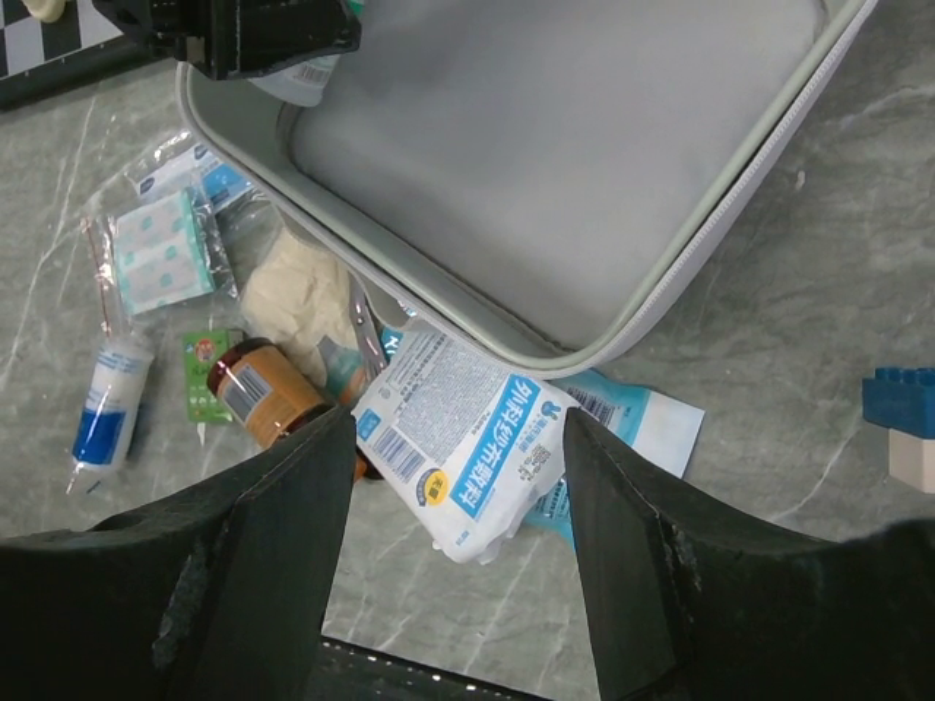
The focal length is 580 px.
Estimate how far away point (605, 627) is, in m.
0.096
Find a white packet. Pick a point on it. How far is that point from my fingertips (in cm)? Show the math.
Where the fingertips would meet: at (458, 418), depth ~ 14.9 cm
White packet: at (462, 434), depth ~ 28.8 cm
Forward = object depth - fingertip depth = 28.8 - 14.9 = 13.9 cm
Right of the fingertips ~ -0.3 cm
Down from the fingertips ~ 2.5 cm
Distance = sqrt(forward**2 + right**2 + down**2) = sqrt(13.9**2 + (-0.3)**2 + 2.5**2) = 14.1 cm
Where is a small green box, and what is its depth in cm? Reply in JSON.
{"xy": [206, 346], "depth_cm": 35.6}
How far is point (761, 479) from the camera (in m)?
0.275
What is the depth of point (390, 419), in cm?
30.2
